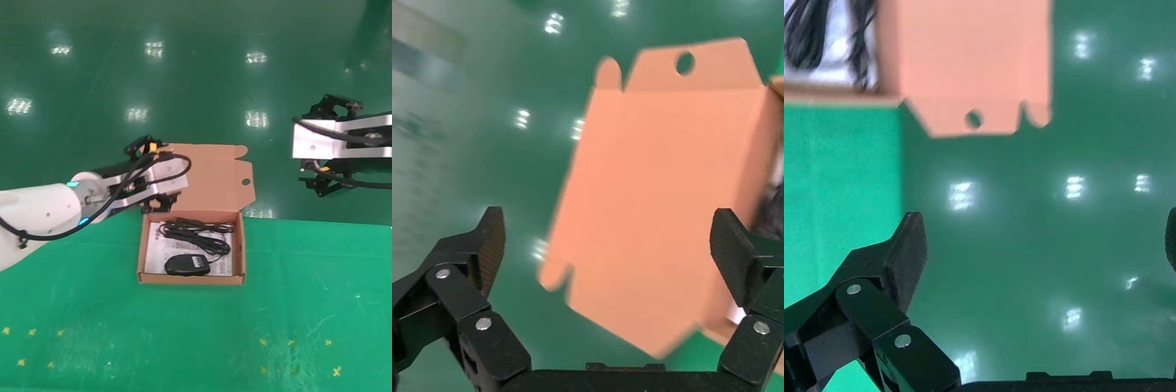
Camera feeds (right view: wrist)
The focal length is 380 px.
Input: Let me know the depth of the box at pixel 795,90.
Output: around 39.9 centimetres
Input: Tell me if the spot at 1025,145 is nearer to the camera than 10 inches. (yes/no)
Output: no
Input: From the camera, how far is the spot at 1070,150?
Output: around 63.4 centimetres
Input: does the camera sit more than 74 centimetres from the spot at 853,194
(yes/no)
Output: no
